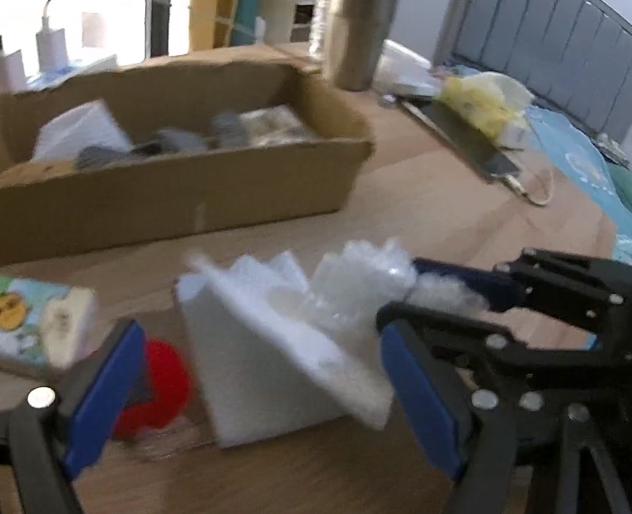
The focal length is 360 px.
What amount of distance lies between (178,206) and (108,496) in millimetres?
158

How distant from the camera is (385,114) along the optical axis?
41.5cm

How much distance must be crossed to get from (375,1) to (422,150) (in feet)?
0.623

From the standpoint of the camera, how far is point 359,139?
21.6cm

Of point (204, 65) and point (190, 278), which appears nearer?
point (190, 278)

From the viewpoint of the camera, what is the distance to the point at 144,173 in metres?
0.160

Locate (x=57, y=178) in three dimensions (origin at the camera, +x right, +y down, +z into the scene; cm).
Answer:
(-12.1, -3.6, 13.6)

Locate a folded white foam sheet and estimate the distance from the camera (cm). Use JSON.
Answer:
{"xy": [274, 370], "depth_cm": 17.7}

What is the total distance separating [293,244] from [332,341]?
0.104 metres

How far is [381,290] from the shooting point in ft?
0.468

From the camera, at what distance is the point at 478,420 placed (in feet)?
0.244

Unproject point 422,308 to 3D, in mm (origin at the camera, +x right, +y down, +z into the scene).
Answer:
(42, 20, 135)

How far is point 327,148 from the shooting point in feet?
0.672

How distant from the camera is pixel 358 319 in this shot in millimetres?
144

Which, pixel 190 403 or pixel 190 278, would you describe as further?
pixel 190 278

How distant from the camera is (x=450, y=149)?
39.1cm

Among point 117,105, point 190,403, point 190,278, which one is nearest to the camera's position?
point 190,403

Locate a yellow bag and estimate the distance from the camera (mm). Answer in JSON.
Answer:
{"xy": [492, 102], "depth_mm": 411}

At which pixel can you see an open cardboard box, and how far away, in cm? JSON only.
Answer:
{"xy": [169, 199], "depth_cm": 18.4}

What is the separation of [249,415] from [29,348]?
108mm

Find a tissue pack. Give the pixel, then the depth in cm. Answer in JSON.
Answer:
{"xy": [33, 322], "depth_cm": 12.8}
